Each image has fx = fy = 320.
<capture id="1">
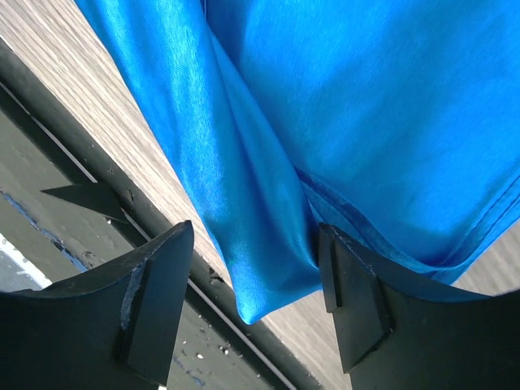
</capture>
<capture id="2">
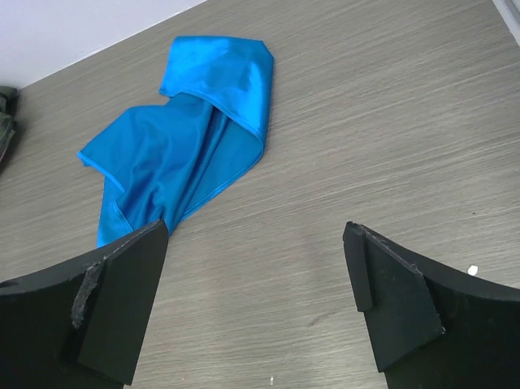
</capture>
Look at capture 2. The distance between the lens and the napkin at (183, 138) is 0.446 m.
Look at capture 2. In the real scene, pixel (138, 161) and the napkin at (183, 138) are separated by 0.075 m, point to point.
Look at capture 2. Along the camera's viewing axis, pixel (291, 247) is 0.374 m out.
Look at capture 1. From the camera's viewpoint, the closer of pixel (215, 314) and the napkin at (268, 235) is the napkin at (268, 235).
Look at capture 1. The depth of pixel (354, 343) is 0.100 m.
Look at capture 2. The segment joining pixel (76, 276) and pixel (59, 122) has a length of 0.636 m.
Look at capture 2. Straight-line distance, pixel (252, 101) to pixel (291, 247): 0.202 m.
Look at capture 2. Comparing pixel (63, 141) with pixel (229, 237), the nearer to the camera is pixel (229, 237).
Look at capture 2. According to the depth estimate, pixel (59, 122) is 0.599 m from the camera.
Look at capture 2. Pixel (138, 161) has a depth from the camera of 0.456 m.
